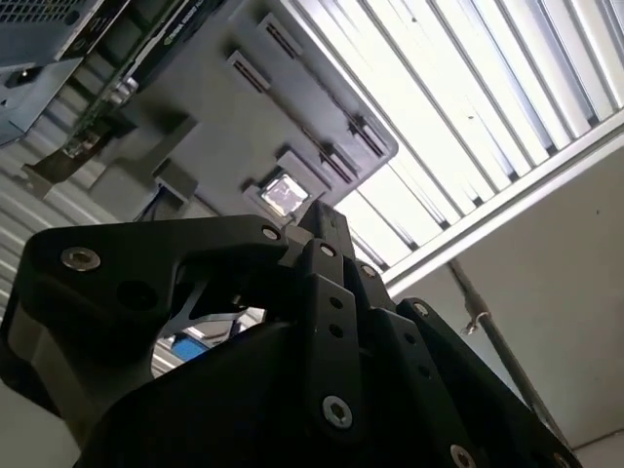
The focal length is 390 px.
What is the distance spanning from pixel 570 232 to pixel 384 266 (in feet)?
1.781

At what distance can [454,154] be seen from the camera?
36.3cm

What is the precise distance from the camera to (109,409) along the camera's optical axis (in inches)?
2.20

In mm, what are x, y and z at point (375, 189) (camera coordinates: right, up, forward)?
(63, 43, 380)

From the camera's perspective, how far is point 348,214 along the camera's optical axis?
0.393 m

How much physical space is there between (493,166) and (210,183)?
0.894 ft

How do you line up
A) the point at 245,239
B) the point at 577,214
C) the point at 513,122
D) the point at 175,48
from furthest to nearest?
1. the point at 577,214
2. the point at 513,122
3. the point at 175,48
4. the point at 245,239

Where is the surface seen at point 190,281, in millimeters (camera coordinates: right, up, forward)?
(-29, -12, 94)

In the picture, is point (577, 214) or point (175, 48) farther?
point (577, 214)

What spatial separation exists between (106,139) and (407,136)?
0.255 meters

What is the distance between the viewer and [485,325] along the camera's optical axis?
559 mm

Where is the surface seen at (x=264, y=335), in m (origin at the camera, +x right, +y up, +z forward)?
(-0.010, -0.022, 0.082)

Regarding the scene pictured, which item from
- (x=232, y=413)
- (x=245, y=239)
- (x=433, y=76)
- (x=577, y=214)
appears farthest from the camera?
(x=577, y=214)

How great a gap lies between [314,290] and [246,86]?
0.269m

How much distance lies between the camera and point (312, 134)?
33.9cm

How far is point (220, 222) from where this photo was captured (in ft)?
0.342

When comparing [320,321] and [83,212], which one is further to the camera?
[83,212]

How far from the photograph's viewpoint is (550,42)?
0.314m

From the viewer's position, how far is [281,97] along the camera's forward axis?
0.322 metres

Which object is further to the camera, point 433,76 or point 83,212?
point 83,212

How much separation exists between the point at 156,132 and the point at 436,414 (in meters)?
0.334

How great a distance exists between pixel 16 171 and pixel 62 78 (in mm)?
113

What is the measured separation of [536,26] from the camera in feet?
1.010
